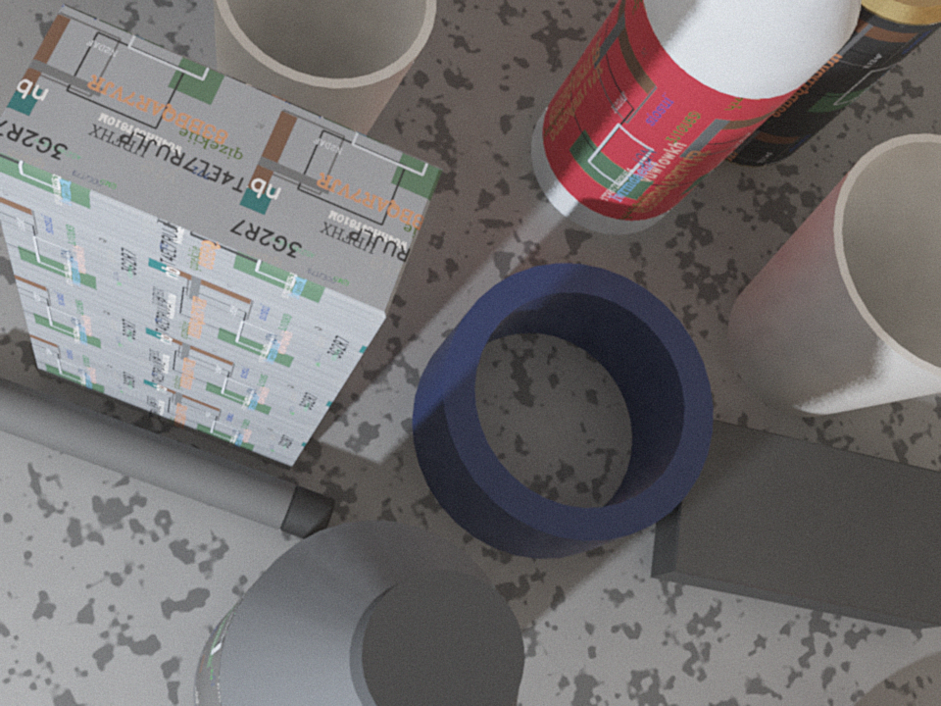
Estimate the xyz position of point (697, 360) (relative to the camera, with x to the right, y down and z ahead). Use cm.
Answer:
(8.0, 0.3, 43.0)

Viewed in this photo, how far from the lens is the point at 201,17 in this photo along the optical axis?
47.1 cm

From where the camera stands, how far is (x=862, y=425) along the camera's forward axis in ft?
1.628

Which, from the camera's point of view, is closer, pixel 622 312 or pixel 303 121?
pixel 303 121

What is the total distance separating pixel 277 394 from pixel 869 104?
331mm

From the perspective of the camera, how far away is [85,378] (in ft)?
1.316

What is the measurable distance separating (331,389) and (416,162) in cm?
7.6

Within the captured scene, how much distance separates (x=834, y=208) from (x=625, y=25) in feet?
0.299

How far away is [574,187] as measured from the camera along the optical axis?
468 mm

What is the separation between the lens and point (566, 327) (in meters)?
0.460

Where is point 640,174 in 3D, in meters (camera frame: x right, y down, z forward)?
(0.062, -0.065, 0.439)

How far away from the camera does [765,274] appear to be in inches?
18.15

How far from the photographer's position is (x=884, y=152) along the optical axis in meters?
0.410

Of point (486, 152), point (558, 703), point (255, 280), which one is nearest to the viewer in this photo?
point (255, 280)

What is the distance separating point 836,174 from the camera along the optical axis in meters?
0.529

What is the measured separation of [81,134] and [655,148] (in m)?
0.220

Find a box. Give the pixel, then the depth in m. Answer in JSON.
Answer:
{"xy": [197, 237], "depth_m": 0.261}

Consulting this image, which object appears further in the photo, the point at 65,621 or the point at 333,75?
the point at 333,75
